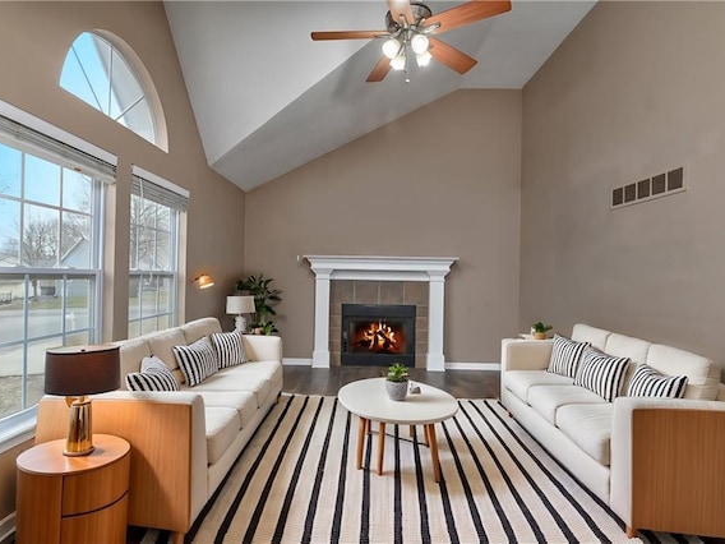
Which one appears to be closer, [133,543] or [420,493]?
[133,543]

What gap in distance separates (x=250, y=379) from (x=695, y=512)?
2.83 meters

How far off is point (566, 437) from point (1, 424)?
3.29 metres

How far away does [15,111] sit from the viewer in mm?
1934

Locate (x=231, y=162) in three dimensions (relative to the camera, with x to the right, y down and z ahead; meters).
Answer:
(-1.57, -1.31, 4.62)

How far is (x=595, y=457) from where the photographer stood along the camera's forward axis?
89.2 inches

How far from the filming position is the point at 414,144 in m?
5.67

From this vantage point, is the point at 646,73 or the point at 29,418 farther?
the point at 646,73

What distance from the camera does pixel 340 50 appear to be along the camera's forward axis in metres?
3.60

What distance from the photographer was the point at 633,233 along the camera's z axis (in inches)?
134

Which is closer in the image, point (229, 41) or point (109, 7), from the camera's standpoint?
point (109, 7)

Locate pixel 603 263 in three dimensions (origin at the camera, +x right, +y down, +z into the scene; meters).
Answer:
(2.28, -0.08, 3.80)

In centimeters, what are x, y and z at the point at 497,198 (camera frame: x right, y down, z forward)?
(192, -105, 567)

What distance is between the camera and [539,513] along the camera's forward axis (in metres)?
2.22

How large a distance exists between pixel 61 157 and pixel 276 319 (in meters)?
3.71

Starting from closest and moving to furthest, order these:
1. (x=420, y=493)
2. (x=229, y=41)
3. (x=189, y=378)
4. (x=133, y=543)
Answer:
(x=133, y=543) < (x=420, y=493) < (x=189, y=378) < (x=229, y=41)

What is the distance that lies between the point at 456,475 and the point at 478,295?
338 cm

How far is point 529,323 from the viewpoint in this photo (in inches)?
211

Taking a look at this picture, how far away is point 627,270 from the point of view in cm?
348

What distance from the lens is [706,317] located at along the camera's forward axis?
2683 mm

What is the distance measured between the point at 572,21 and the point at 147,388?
5.16 m

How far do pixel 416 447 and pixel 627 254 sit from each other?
245 centimetres

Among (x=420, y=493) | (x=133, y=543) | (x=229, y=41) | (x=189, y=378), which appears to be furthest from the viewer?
(x=229, y=41)
